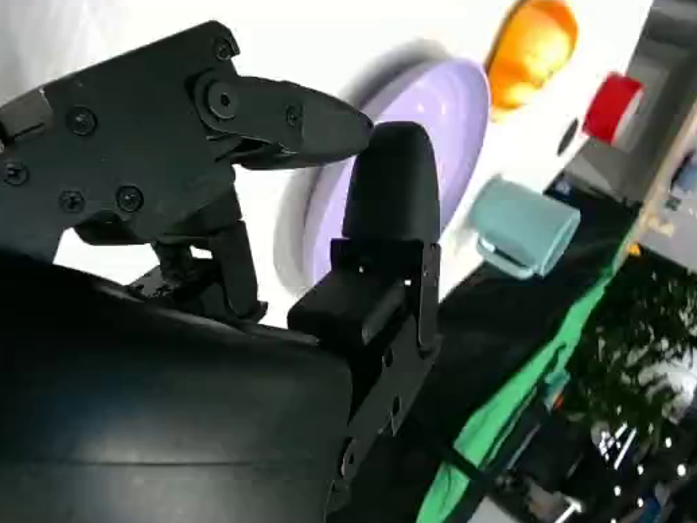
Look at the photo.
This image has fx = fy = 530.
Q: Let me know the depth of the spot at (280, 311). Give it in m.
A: 0.369
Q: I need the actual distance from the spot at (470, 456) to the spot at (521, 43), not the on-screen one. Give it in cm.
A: 77.0
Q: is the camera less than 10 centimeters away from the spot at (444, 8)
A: Nope
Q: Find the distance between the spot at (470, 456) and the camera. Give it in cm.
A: 96.0
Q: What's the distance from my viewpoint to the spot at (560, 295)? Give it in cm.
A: 108.2
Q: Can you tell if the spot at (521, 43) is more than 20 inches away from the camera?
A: Nope
